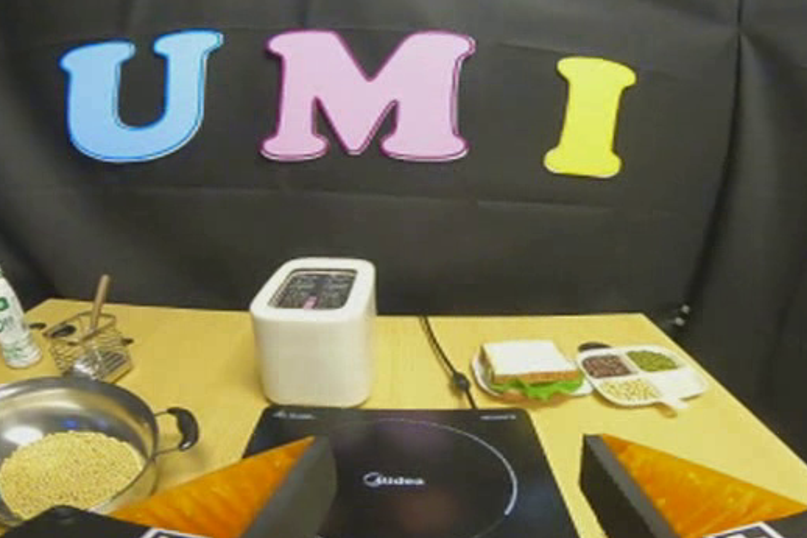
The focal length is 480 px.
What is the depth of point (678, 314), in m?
0.996
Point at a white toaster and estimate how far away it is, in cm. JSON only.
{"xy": [318, 295], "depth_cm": 51.3}
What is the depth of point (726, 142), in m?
0.841
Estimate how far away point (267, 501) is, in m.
0.098
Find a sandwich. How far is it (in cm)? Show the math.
Location: (525, 368)
Opposite edges: (480, 370), (580, 370)
Apparent size = 580 - 480 = 100 px
Physical size ≈ 11.6 cm
Depth = focal length × physical size / apparent size = 480 × 11.6 / 100 = 55.7 cm
